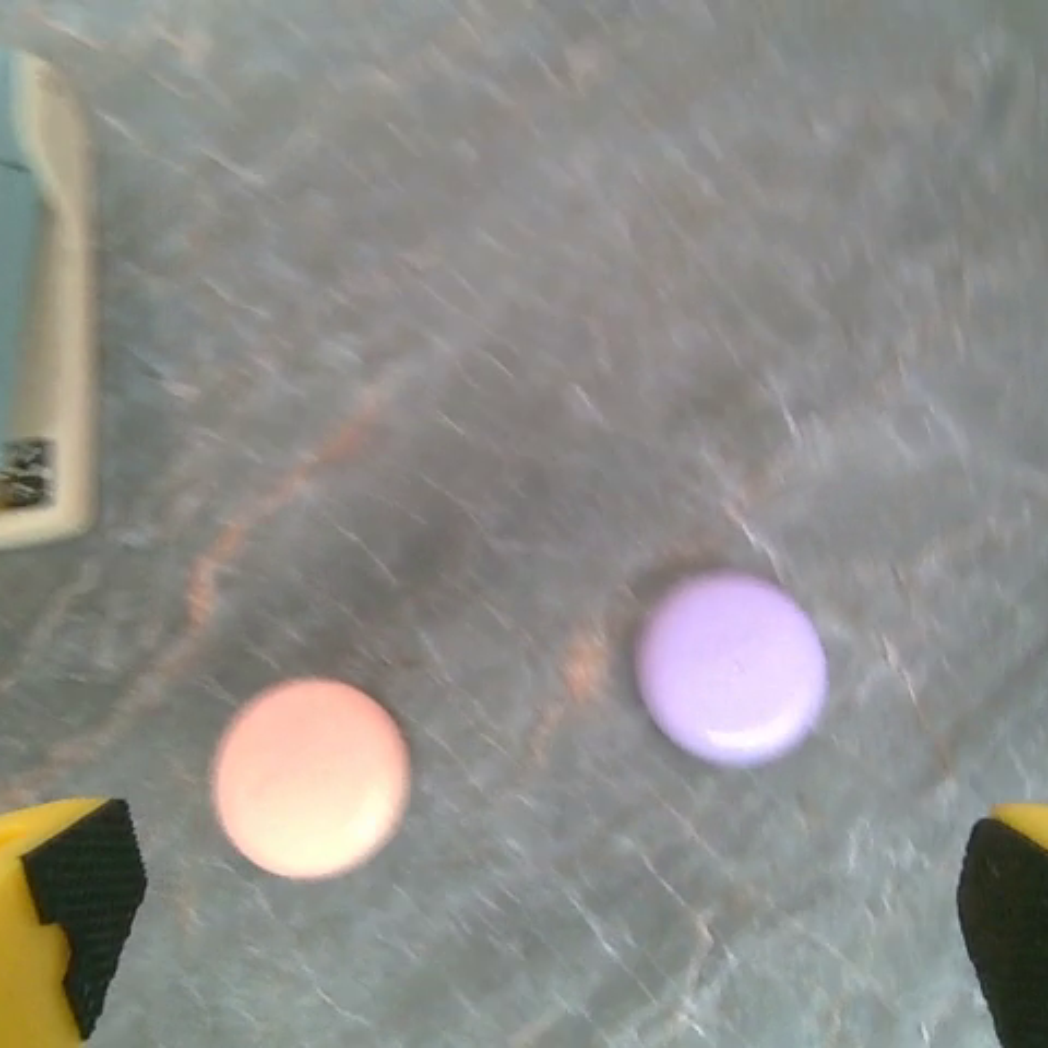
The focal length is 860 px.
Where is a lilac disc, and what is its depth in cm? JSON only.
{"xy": [732, 667], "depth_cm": 22.0}
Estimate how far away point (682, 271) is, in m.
0.274
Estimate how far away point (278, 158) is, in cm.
29.2
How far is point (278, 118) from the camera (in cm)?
29.7
